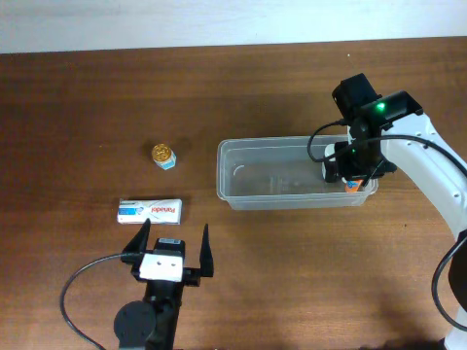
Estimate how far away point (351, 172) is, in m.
0.763
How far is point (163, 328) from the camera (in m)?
0.628
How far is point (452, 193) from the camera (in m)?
0.499
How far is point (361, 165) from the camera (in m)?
0.744
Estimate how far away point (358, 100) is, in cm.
66.7
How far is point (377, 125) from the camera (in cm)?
58.8
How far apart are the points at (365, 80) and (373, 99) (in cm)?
3.4
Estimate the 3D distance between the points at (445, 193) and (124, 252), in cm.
49.2
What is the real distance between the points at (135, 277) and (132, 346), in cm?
15.1
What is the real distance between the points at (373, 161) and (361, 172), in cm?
4.6
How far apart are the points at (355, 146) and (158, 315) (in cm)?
38.8
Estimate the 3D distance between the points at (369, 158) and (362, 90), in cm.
10.9
